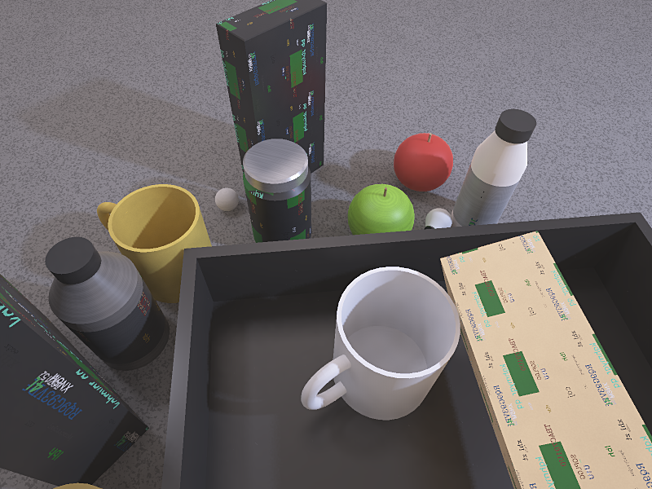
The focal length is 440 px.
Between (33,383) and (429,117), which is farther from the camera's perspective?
(429,117)

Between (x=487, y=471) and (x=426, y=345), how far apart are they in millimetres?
101

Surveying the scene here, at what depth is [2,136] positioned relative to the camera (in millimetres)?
546

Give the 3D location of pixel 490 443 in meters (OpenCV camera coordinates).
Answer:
(0.128, 0.155, 0.341)

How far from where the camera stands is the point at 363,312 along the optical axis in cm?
36.6

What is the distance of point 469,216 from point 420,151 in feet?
0.28

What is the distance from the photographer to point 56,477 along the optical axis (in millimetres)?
280

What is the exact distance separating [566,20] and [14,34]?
35.68 inches

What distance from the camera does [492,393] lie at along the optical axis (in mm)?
251

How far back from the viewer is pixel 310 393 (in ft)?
0.96

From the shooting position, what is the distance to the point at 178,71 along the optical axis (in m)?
0.64

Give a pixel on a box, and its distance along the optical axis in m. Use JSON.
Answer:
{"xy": [277, 74], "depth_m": 0.382}

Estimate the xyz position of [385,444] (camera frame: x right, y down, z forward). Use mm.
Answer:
(46, 155, 339)

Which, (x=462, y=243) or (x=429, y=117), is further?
(x=429, y=117)

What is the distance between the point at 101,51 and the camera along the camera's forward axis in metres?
0.67

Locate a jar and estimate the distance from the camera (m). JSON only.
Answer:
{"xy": [278, 191], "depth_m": 0.368}

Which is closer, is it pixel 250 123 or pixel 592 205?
pixel 250 123

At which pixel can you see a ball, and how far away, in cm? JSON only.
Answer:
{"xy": [226, 199], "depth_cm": 46.2}

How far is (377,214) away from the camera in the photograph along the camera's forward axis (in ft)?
1.34

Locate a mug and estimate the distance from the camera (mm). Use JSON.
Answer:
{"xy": [389, 339], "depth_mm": 387}

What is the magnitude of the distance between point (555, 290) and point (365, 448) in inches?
7.19
